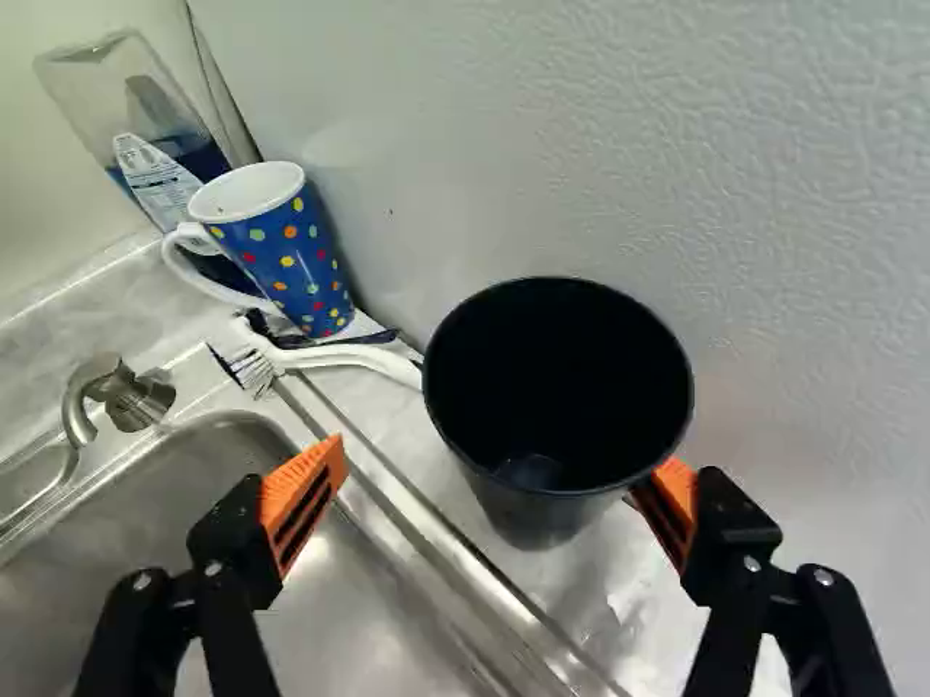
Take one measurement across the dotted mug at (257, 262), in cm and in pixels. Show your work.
Actual size: about 12.8 cm
Endpoints: (199, 288), (329, 231)
Apparent size = sqrt((329 - 199)^2 + (288 - 231)^2) = 142 px
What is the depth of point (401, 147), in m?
0.184
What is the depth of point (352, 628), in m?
0.224
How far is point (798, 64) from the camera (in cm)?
7.2
